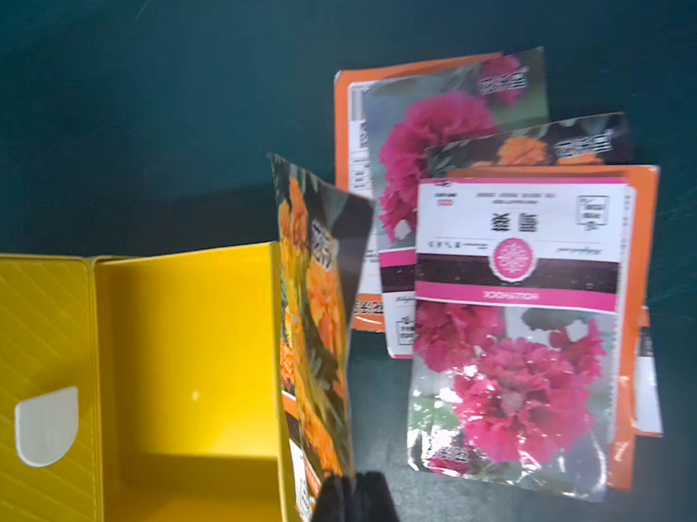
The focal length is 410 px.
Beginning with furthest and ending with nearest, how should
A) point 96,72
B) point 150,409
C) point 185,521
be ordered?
point 96,72 → point 150,409 → point 185,521

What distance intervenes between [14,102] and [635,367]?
57.5 cm

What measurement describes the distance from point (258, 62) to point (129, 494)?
0.344m

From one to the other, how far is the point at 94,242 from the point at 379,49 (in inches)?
11.62

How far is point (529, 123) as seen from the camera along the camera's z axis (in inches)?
10.43

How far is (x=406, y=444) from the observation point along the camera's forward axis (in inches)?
11.27

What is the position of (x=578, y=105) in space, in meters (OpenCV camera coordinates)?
(0.141, -0.089, 0.261)

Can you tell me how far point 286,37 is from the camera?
1.048 ft

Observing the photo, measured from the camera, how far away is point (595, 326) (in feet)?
0.790

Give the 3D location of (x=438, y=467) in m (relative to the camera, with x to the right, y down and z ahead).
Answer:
(0.057, 0.124, 0.263)

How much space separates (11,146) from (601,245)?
0.531m

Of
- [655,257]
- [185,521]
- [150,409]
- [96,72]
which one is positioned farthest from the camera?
[96,72]

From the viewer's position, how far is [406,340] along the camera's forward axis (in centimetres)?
28.5

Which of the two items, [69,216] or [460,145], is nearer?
[460,145]

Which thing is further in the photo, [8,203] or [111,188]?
[8,203]

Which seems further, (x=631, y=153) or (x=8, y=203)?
(x=8, y=203)

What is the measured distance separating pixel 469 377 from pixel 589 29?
8.28 inches

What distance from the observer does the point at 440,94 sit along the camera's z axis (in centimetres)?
28.0

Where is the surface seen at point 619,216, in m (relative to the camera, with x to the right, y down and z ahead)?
(0.151, -0.023, 0.237)

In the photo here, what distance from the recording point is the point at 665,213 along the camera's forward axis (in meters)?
0.245

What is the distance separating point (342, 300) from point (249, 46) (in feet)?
0.972

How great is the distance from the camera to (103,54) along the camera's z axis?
0.378 meters

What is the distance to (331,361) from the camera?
0.336 feet
